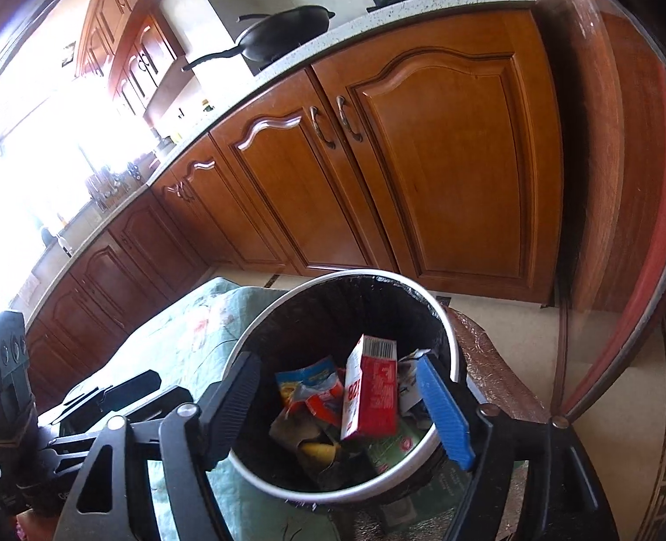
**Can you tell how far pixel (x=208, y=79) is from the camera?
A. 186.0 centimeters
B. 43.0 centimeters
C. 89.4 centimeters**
C

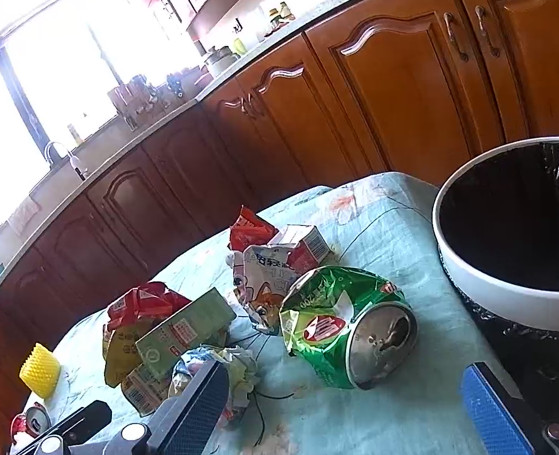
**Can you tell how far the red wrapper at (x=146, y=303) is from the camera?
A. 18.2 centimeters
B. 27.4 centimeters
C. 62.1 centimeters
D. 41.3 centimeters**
B

